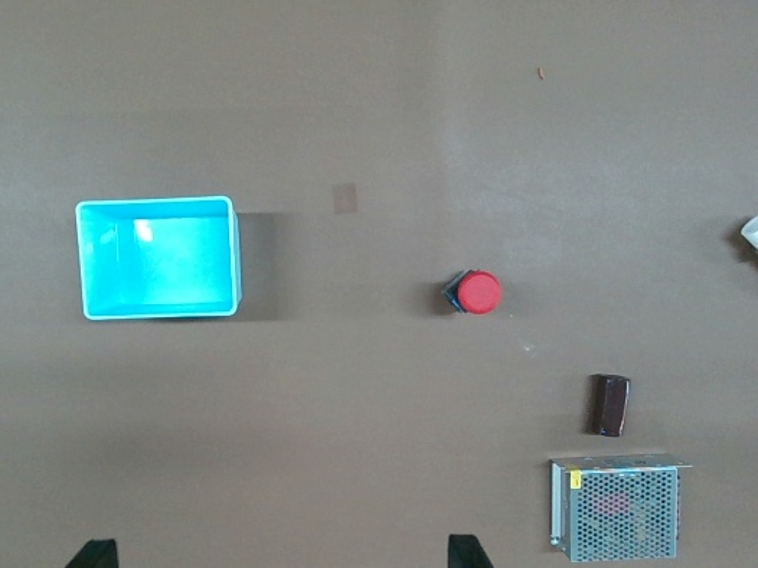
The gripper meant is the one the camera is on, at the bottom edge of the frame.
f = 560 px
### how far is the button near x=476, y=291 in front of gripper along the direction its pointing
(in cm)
34.6 cm

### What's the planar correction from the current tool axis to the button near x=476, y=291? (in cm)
right by 14.9 cm, then up by 7.5 cm

